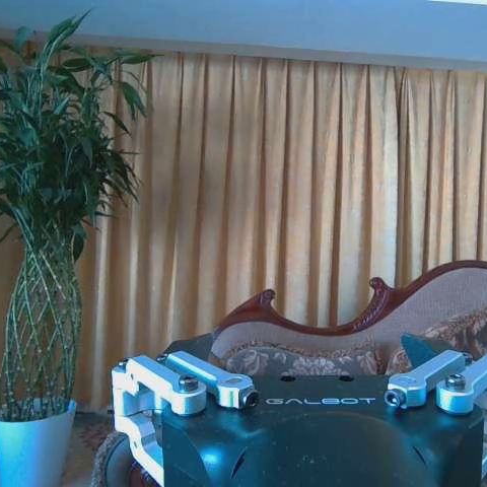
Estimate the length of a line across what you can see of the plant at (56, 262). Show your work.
Physical size ≈ 168.9 cm
Opposite edges: (56, 25), (56, 413)
Size in pixels = 413 - 25 = 388 px
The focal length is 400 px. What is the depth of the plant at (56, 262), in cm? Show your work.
Distance = focal length × physical size / size in pixels = 400 × 168.9 / 388 = 174.1 cm
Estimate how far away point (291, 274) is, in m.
2.569
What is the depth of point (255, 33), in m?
2.200
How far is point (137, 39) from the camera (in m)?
2.327
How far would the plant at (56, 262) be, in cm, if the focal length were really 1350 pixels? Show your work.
Distance = focal length × physical size / size in pixels = 1350 × 168.9 / 388 = 587.7 cm
